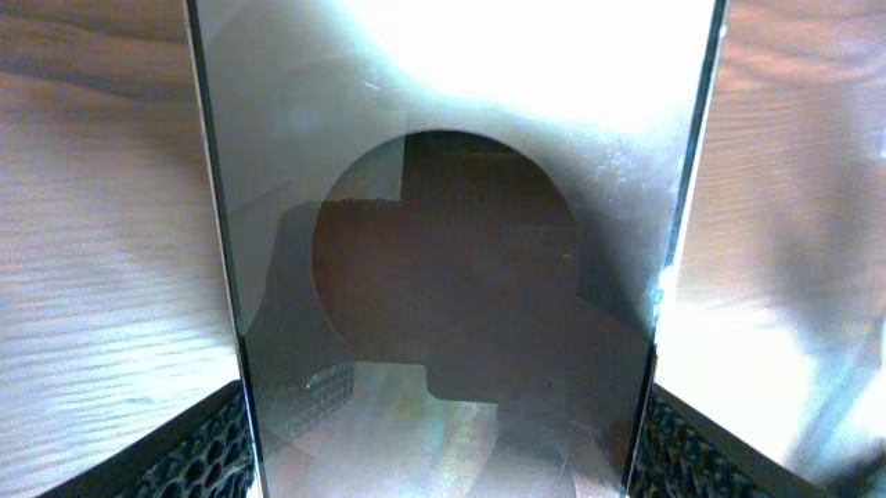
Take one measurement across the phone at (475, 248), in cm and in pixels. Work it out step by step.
True span: about 8.0 cm
Edges: (223, 248), (680, 248)
Span in pixels = 680 - 223 = 457 px
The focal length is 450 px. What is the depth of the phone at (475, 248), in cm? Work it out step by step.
Distance = focal length * true span / span in pixels = 450 * 8.0 / 457 = 7.9 cm
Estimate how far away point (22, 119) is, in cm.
14.2
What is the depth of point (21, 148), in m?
0.143
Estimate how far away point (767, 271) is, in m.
0.345
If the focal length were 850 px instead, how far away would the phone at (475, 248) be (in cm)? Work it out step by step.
Distance = focal length * true span / span in pixels = 850 * 8.0 / 457 = 14.9 cm
